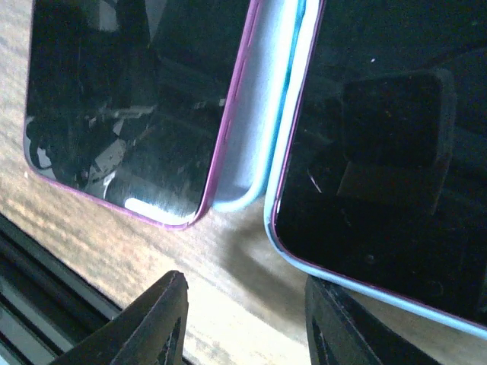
* **planar gripper move to the light blue case located at (242, 182) (mm; positive means left and up):** +2, +33
* **hand move to the phone located at (134, 79) (mm; use signs: + is left and up and forward):** +33, +62, +18
